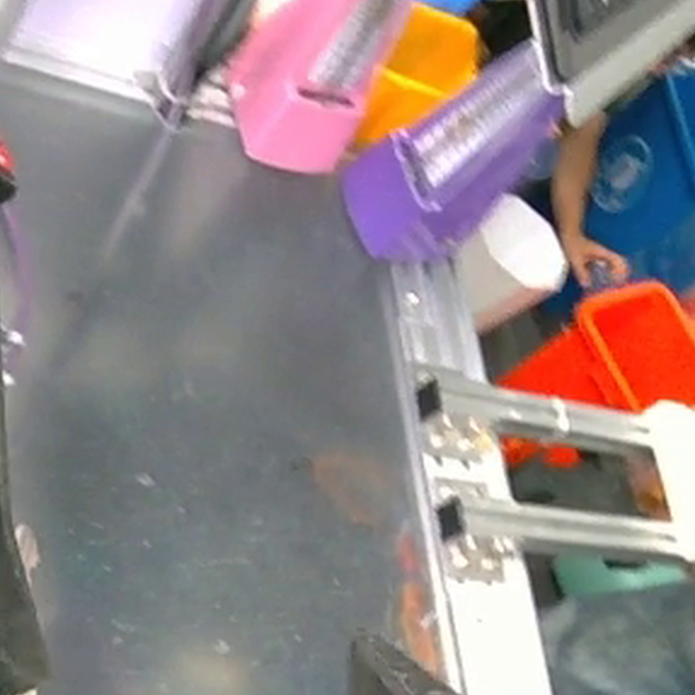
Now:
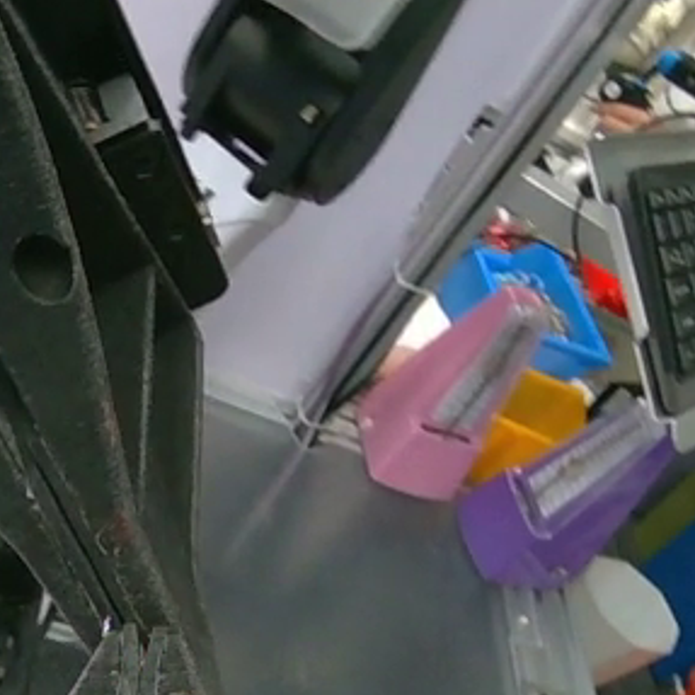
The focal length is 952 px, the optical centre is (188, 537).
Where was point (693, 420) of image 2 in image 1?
[589, 84]
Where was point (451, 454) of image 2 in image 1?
[332, 121]
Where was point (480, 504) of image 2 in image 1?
[365, 175]
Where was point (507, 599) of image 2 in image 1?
[395, 277]
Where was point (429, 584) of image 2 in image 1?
[316, 272]
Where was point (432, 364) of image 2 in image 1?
[307, 14]
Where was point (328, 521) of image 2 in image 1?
[204, 214]
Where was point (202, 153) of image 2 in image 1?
out of view
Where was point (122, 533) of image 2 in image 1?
out of view
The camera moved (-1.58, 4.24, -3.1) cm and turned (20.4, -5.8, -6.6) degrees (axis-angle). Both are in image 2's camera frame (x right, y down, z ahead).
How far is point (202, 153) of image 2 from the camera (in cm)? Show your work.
Same point in image 1: out of view, so can't triangulate
Depth by eye ≈ 46.0 cm
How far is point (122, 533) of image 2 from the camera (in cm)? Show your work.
Same point in image 1: out of view, so can't triangulate
Depth by eye ≈ 14.4 cm
